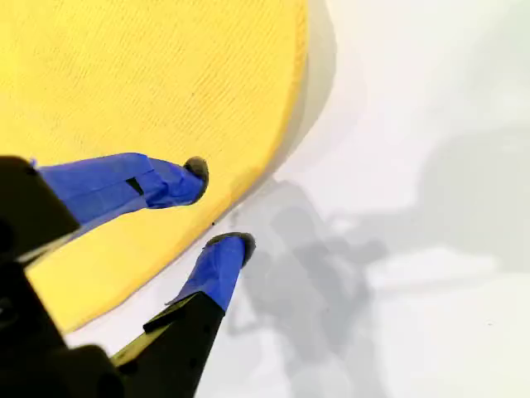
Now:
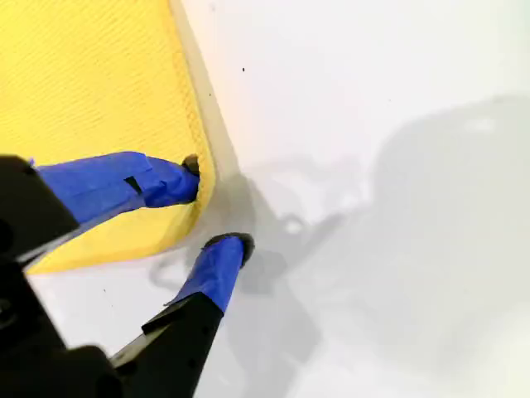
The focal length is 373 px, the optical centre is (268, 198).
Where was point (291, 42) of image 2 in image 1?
out of view
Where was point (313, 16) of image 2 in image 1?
out of view
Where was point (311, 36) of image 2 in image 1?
out of view
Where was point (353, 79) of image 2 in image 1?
out of view
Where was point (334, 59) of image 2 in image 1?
out of view
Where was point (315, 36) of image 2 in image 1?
out of view
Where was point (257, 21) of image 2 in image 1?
out of view
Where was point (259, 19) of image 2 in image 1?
out of view
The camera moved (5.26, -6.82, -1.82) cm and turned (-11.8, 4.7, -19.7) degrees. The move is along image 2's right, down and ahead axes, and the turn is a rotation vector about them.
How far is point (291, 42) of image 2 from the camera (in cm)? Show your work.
Same point in image 1: out of view, so can't triangulate
Depth by eye ≈ 13.9 cm
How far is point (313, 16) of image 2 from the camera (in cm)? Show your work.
Same point in image 1: out of view, so can't triangulate
Depth by eye ≈ 13.3 cm
